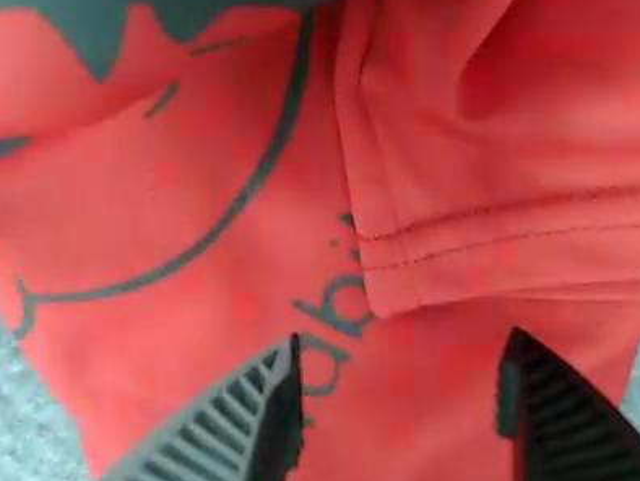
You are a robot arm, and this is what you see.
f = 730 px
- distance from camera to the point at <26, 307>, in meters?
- Close to 0.171 m.
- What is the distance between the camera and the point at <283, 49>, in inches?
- I'd say 6.0 in.
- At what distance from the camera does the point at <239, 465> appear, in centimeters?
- I'd say 9.7 cm.
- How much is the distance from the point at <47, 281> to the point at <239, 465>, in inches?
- roughly 3.5 in
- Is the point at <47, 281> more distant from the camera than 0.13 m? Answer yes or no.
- yes
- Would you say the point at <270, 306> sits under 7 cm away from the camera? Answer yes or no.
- no
